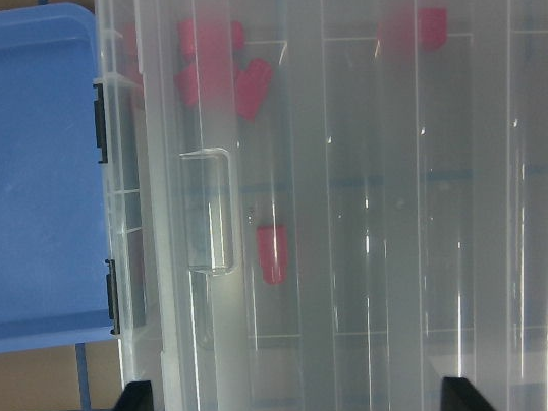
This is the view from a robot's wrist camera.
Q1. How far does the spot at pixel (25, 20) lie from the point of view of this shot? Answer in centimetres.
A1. Roughly 44.8 cm.

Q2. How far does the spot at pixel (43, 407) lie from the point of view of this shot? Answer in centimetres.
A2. Roughly 50.4 cm.

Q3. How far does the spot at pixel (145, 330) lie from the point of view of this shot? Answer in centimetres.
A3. Roughly 34.7 cm.

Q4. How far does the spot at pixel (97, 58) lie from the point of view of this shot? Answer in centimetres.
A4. Roughly 33.2 cm.

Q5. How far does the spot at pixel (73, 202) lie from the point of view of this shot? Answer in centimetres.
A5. Roughly 48.6 cm.

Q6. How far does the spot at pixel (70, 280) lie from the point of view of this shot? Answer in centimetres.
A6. Roughly 49.2 cm.

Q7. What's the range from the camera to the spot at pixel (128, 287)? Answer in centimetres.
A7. Roughly 32.3 cm.

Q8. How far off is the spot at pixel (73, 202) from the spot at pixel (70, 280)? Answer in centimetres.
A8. Roughly 8.3 cm.

